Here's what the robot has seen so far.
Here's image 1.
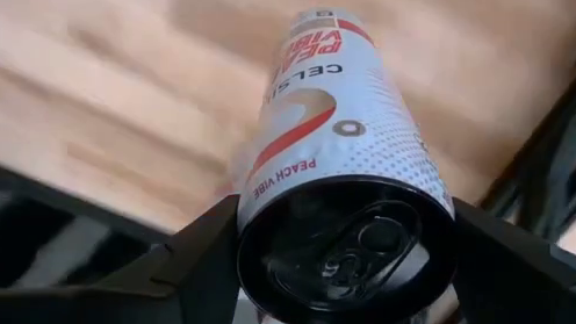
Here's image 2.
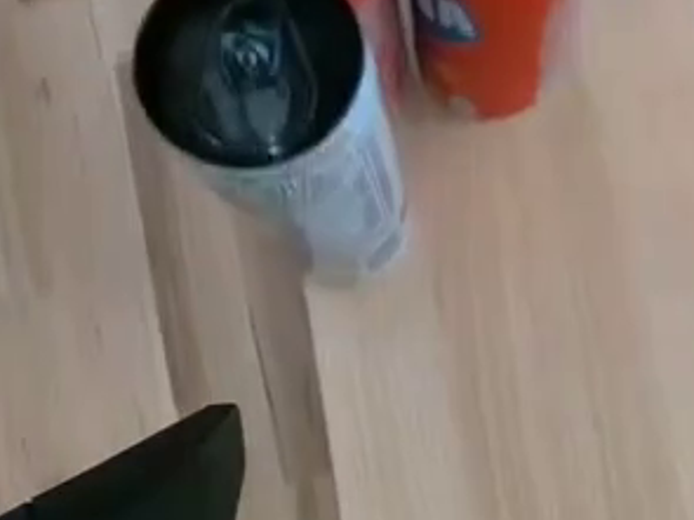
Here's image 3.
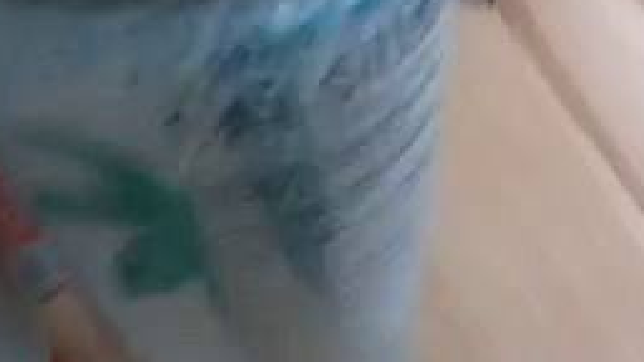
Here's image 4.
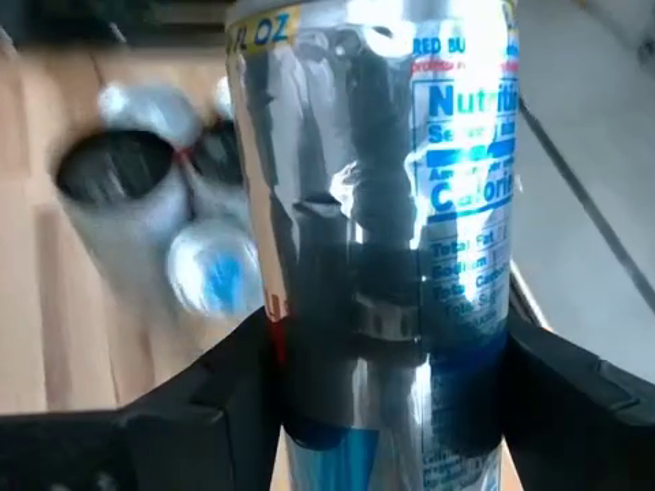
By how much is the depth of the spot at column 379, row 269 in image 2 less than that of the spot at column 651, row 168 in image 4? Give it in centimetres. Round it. 167 cm.
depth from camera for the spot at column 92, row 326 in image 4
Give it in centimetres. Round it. 37 cm.
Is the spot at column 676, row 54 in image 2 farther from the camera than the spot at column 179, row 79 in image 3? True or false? True.
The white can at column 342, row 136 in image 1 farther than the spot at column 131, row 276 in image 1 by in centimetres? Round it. 2 cm.
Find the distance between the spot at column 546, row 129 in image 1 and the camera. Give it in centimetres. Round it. 29 cm.
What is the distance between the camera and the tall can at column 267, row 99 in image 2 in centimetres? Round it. 19 cm.
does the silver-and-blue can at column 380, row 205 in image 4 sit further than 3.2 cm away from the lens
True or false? True.
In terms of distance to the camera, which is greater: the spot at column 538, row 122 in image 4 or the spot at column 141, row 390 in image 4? The spot at column 538, row 122 in image 4.
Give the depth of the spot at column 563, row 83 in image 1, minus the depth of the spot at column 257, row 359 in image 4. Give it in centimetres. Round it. 20 cm.
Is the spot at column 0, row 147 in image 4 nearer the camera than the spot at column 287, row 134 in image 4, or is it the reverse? The spot at column 287, row 134 in image 4.
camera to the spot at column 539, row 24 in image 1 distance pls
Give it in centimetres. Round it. 26 cm.
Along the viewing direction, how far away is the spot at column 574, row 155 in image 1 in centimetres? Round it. 27 cm.
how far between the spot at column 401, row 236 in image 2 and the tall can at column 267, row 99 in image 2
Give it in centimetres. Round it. 14 cm.
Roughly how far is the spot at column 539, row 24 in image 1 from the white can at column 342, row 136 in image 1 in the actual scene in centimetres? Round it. 26 cm.
